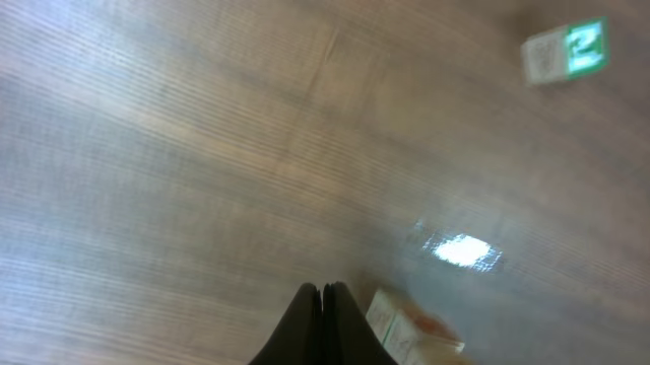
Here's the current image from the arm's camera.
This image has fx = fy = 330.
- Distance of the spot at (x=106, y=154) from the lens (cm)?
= 18.1
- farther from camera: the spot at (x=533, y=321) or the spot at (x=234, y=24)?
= spot at (x=533, y=321)
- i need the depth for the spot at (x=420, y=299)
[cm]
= 24.0
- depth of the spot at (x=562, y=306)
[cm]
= 27.1
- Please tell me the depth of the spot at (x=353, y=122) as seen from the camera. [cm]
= 20.9
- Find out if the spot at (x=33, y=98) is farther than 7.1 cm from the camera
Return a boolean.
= true
